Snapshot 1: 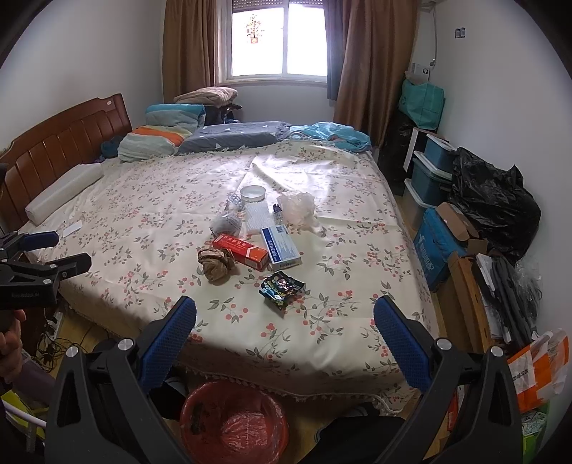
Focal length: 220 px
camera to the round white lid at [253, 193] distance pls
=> 736 millimeters or so.
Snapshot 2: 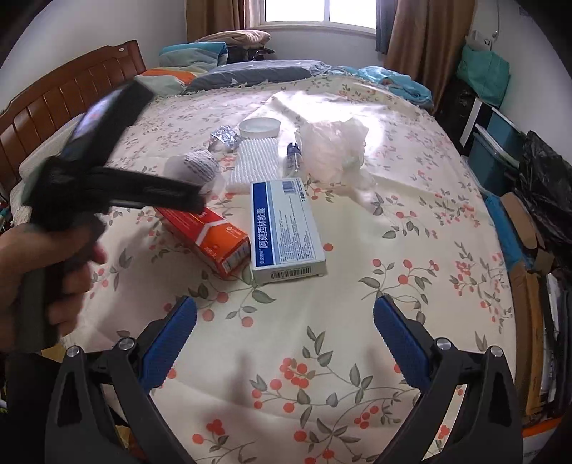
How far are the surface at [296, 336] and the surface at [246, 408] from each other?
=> Straight line: 75 millimeters.
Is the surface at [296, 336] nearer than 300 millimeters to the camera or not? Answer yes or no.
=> Yes.
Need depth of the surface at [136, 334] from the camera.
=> 163 millimeters, roughly.
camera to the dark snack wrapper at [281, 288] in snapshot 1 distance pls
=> That's 430 millimeters.
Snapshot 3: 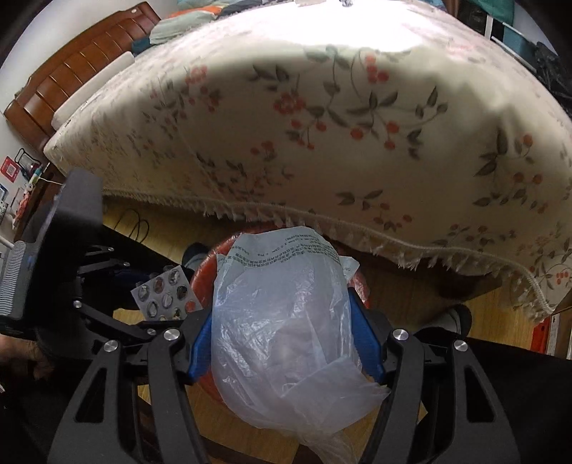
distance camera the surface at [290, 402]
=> About 70 millimeters.
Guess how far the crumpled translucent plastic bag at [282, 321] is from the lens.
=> 87 millimeters.
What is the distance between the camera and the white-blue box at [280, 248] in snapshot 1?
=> That's 511 millimeters.
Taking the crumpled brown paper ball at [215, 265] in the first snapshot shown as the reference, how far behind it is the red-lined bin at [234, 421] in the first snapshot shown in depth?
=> About 159 millimeters.
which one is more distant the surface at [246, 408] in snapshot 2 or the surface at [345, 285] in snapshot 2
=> It would be the surface at [345, 285] in snapshot 2.
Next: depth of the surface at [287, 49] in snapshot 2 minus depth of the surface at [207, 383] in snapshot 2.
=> My estimate is 1290 millimeters.
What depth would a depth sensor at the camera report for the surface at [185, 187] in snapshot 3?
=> 334 millimeters, roughly.
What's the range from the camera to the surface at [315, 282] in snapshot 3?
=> Somewhere near 104 millimeters.
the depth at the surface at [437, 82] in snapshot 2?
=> Approximately 1154 millimeters.
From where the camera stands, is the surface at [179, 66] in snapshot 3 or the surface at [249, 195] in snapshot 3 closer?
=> It looks like the surface at [179, 66] in snapshot 3 is nearer.
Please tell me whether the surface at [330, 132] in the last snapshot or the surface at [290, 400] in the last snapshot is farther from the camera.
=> The surface at [330, 132] in the last snapshot is further.
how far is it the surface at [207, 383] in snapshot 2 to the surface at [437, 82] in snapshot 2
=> Just about 2209 millimeters.
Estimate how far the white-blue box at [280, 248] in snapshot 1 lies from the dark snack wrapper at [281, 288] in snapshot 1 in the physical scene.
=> Best guess: 111 millimeters.
